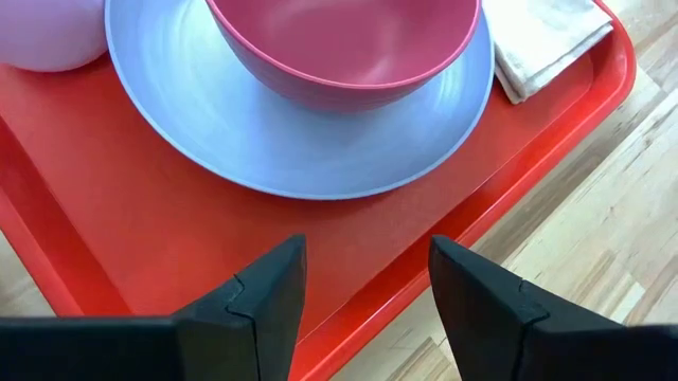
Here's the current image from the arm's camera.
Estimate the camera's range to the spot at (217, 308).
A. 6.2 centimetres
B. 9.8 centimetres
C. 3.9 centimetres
A
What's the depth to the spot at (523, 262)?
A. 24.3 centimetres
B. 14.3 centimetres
A
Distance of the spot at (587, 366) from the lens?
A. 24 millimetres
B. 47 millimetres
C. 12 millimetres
B
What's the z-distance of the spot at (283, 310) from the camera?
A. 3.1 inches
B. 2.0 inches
A
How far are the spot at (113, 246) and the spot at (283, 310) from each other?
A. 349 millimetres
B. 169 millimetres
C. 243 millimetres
B
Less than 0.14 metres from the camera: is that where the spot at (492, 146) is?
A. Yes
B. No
B
